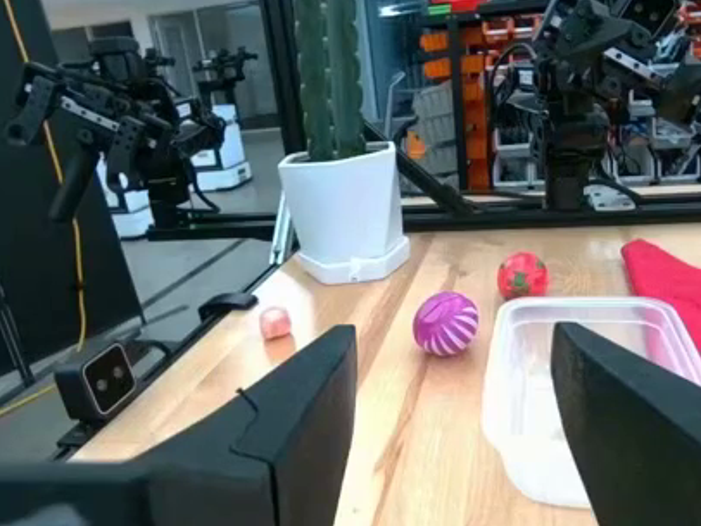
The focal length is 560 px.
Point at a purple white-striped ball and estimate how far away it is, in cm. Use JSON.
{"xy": [444, 323], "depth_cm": 44.3}
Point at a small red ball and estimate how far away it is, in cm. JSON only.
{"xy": [522, 273], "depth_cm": 51.0}
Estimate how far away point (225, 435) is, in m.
0.062
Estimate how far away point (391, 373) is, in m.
0.447
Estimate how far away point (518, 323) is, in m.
0.418
